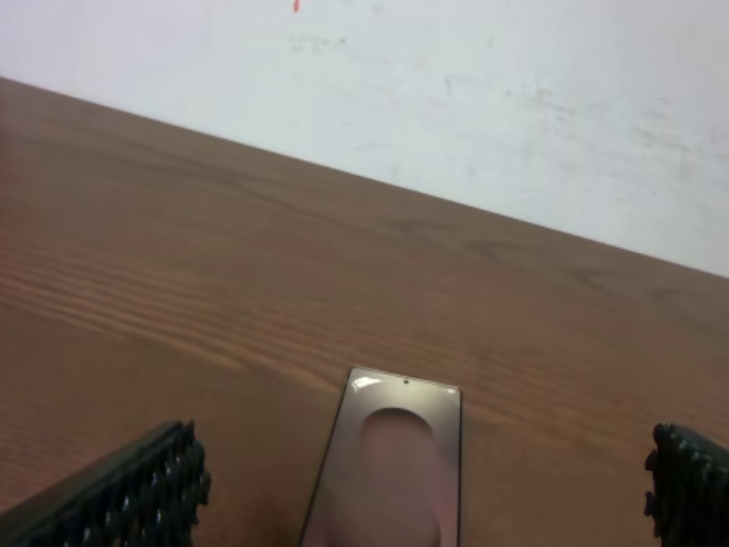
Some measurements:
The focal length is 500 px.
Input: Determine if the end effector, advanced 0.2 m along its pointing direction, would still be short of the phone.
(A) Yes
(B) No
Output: B
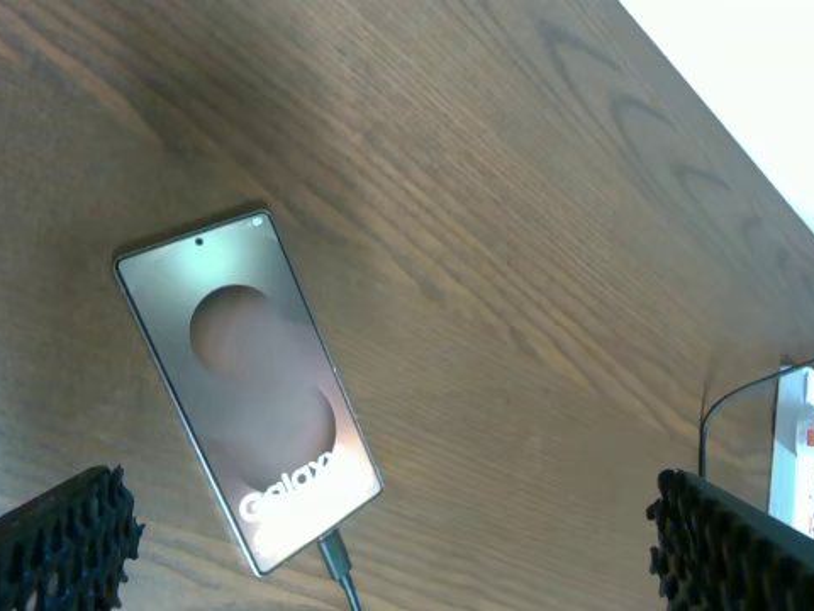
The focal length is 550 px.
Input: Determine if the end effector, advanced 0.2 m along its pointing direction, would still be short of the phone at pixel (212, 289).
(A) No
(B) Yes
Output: A
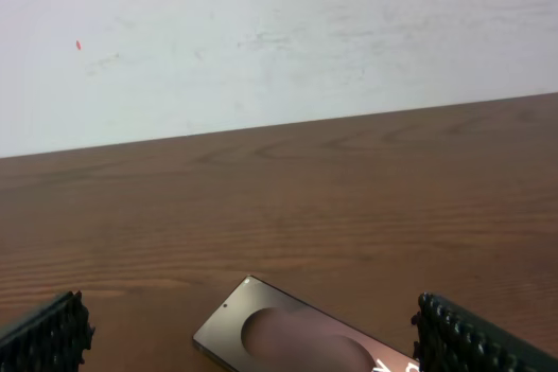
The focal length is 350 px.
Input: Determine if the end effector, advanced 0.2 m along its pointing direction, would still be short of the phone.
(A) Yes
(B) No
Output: B
